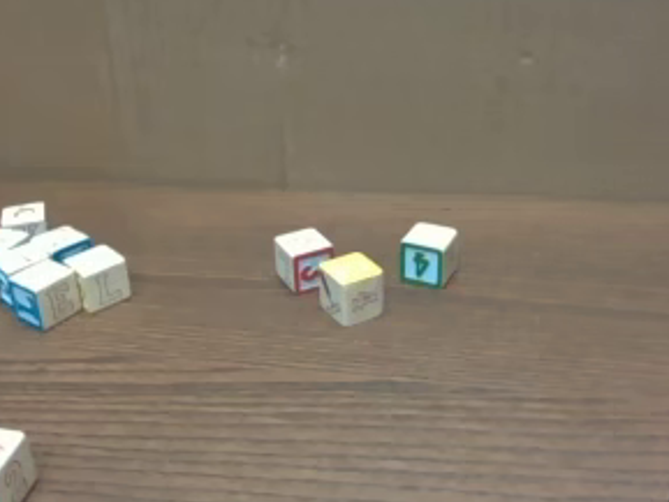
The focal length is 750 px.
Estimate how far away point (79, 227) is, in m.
0.604
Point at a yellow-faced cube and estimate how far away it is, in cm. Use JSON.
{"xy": [350, 292], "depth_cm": 44.7}
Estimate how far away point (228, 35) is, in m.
0.610
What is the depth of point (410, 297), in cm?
48.3
